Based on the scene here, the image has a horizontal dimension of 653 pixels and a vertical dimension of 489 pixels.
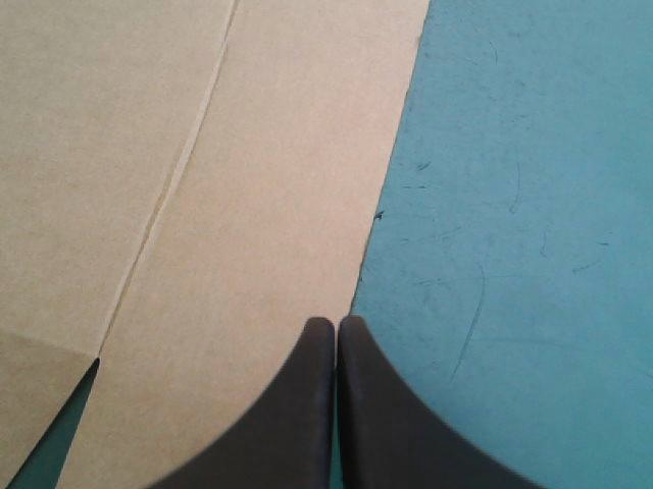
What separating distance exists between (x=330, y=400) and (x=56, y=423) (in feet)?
0.58

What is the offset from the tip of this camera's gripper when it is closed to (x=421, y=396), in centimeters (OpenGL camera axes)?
(4.0, -4.3, -9.3)

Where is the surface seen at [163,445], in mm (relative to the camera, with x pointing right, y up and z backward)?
(-68, -95, -214)

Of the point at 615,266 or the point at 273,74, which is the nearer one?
the point at 615,266

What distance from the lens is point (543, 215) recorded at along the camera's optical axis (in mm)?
236

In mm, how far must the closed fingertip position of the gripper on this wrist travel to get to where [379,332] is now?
105

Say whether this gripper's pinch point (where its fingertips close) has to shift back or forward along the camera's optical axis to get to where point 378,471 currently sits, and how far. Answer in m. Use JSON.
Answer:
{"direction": "back", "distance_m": 0.060}

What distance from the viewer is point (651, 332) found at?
0.22 meters

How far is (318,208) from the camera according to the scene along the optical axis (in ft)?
0.79

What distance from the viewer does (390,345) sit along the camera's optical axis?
222 mm

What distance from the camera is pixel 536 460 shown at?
8.12 inches

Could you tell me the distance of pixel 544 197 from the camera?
23.9 cm

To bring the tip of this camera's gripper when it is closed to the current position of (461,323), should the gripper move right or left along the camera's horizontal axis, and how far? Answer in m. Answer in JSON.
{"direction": "right", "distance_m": 0.059}

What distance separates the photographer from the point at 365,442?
0.230 ft

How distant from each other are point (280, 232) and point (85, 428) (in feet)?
0.39

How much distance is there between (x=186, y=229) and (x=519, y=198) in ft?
0.52

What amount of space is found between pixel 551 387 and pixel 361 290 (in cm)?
8.9

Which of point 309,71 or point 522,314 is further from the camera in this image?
point 309,71

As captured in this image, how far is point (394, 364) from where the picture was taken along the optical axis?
219 mm

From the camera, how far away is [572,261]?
0.752ft

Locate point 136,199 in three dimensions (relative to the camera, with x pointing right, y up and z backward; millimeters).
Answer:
(-92, 10, -246)

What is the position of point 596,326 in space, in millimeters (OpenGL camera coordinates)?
(118, -46, -221)

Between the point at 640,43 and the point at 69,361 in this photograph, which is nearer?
the point at 69,361

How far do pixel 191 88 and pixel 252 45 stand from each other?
0.130ft

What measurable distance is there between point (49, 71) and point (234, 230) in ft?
0.44
